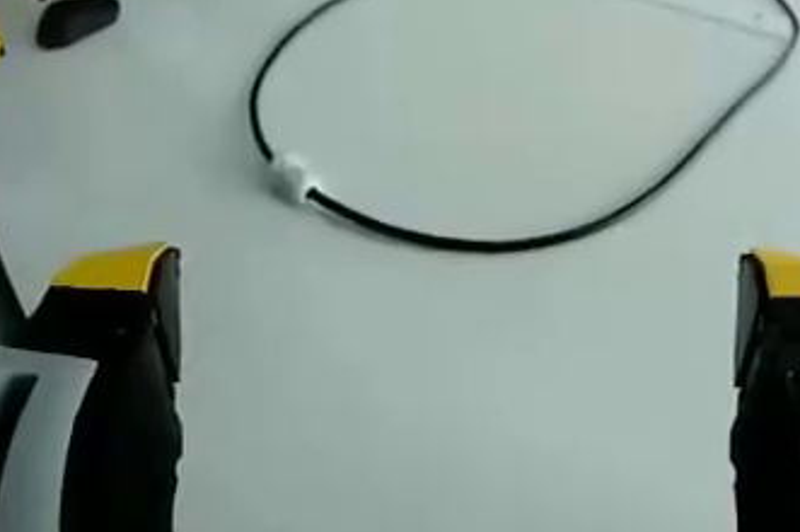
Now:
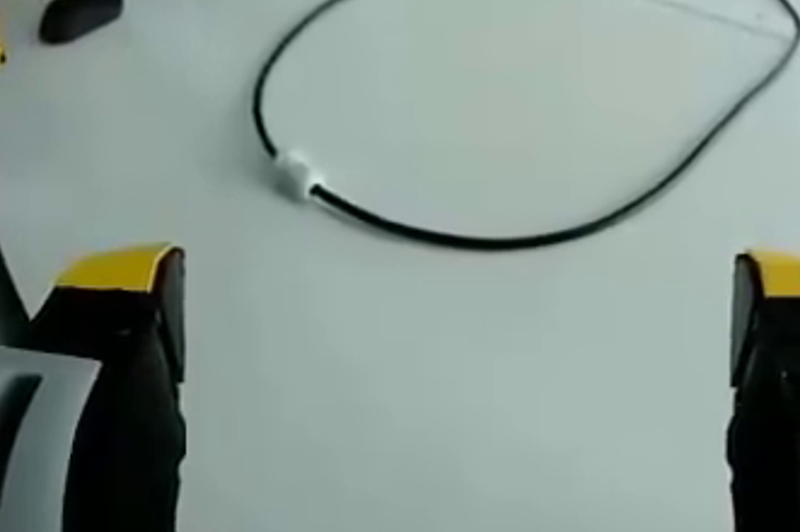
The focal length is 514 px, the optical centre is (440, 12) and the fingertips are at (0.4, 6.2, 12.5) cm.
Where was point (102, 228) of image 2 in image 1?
[98, 229]
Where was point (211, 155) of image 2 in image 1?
[207, 159]
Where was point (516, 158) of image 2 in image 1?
[505, 162]
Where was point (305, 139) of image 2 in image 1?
[302, 142]
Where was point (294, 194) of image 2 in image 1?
[290, 198]
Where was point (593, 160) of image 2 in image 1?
[583, 163]
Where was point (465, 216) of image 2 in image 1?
[461, 218]
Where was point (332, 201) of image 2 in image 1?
[328, 205]
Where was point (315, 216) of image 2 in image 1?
[311, 219]
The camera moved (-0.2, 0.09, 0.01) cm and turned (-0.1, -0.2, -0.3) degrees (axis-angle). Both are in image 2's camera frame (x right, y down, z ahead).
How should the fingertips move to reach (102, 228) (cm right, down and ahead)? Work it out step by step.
Match in image 1: (98, 229)
Lens distortion: too large to triangulate
Estimated depth ≈ 22.6 cm
Right of the camera ≈ -19.1 cm
Down from the camera ≈ 12.2 cm
From the fingertips = (right, down, depth) - fingertips = (-19.1, 12.2, 22.6) - (0.4, 6.2, 12.5) = (-19.5, 6.0, 10.1) cm
Between the fingers? no
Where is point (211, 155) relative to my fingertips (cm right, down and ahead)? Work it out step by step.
Match in image 1: (207, 159)
Lens distortion: too large to triangulate
Estimated depth ≈ 29.4 cm
Right of the camera ≈ -14.5 cm
Down from the camera ≈ 9.1 cm
From the fingertips = (right, down, depth) - fingertips = (-14.5, 9.1, 29.4) - (0.4, 6.2, 12.5) = (-14.9, 2.9, 16.9) cm
Between the fingers? no
